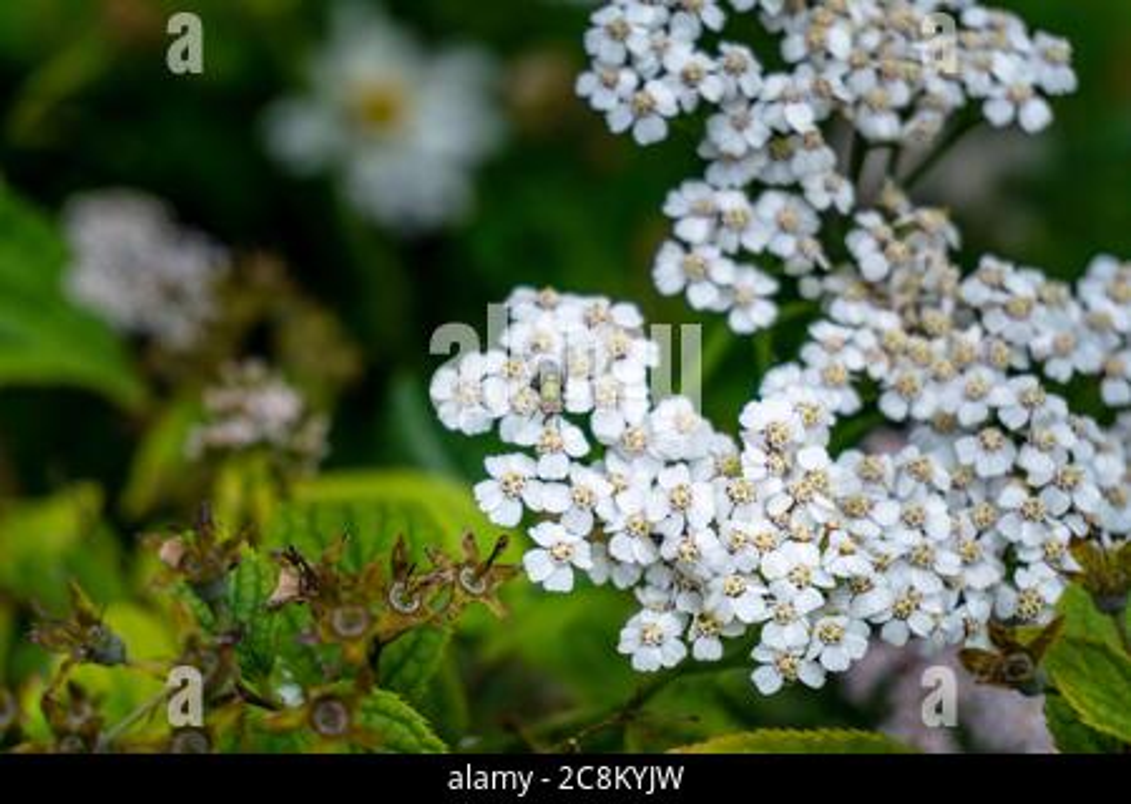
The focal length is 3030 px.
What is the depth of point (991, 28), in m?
0.299
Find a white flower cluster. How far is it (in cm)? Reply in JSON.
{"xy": [785, 486], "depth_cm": 26.9}
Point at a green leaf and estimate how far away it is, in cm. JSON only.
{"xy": [800, 742], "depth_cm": 27.2}
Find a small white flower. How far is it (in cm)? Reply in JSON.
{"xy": [508, 488], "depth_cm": 26.9}
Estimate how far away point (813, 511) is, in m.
0.267
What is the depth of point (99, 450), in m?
0.397
